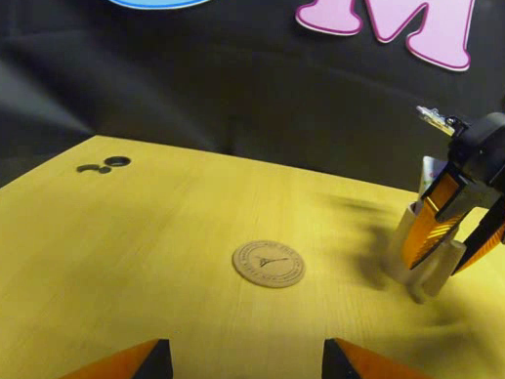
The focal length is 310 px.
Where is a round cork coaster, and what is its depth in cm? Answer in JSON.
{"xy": [267, 260], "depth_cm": 37.3}
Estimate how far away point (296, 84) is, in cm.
54.2
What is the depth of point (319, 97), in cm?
55.4
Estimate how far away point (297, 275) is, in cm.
35.7
